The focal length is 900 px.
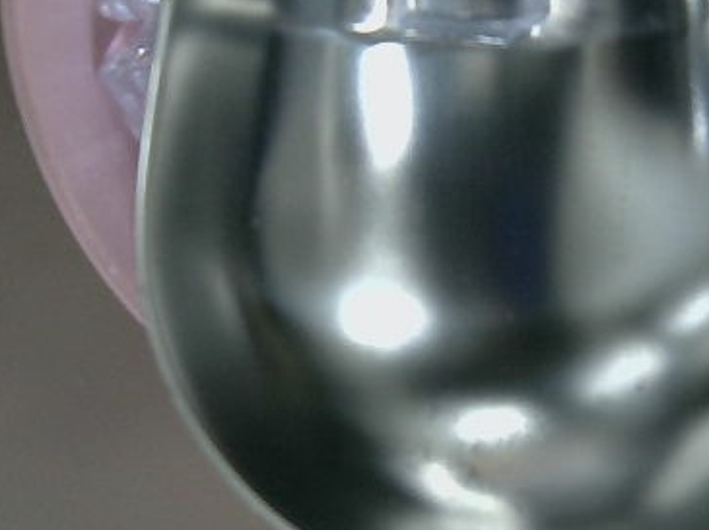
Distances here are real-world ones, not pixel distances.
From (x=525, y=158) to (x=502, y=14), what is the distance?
0.021 metres

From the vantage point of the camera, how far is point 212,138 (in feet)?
0.420

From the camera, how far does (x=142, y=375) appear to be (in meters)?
0.275

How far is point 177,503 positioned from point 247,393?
0.556 ft

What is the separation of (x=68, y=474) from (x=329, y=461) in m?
0.182

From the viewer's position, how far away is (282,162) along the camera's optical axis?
13.3cm

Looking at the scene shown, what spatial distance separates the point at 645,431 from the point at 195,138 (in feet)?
0.240

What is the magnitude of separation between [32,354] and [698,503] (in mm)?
217

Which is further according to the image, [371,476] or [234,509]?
[234,509]

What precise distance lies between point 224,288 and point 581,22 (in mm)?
66

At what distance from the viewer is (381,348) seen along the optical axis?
0.129 meters

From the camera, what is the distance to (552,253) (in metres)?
0.133

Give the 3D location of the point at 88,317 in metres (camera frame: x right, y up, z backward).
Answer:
(-0.079, -0.016, -0.276)

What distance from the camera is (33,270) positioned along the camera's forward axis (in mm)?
276

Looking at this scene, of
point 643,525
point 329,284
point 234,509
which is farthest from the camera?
point 234,509

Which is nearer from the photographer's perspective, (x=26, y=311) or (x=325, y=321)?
(x=325, y=321)

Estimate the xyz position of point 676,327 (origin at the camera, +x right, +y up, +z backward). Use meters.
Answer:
(0.046, -0.009, -0.123)

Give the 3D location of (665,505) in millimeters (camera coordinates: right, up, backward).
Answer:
(40, -31, -111)

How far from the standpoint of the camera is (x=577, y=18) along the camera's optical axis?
0.136 metres

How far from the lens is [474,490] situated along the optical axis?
0.116 meters

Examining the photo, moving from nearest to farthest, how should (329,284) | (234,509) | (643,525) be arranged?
1. (643,525)
2. (329,284)
3. (234,509)

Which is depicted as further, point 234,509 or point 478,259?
point 234,509

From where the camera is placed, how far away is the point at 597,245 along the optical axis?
132 millimetres
